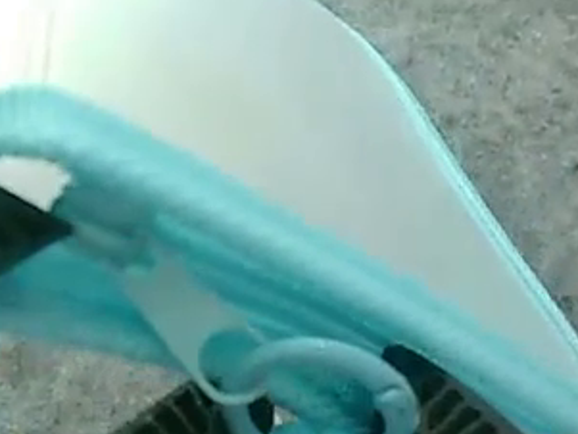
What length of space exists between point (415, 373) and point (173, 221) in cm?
4.3

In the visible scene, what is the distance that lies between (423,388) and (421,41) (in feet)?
0.691

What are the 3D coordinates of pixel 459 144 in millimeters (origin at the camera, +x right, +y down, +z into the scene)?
(58, -24, 290)

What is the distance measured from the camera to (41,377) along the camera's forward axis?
260 mm

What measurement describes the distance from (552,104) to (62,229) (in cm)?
22.2

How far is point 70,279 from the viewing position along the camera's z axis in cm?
11.7

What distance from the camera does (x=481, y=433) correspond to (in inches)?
4.27

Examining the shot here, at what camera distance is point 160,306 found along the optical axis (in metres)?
0.112

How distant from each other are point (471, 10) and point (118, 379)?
0.593 ft

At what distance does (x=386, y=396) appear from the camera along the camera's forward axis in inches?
4.64

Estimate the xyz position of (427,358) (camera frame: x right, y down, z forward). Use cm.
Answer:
(2.1, 2.1, 12.7)

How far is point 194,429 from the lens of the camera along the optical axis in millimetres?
113

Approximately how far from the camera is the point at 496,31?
313 mm

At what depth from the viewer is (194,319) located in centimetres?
11.4

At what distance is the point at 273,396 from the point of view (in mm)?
121

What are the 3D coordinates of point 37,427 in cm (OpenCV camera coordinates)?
(-7.1, 6.0, 25.3)
